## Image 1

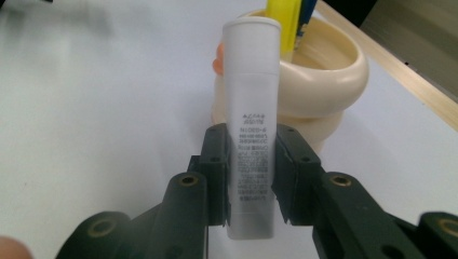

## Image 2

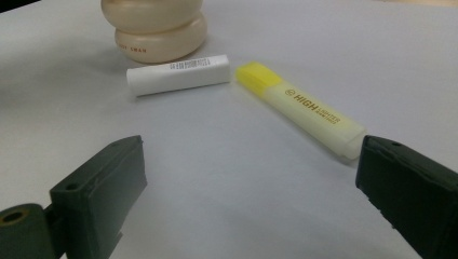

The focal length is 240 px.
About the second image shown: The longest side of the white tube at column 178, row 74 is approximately 8.7 centimeters.
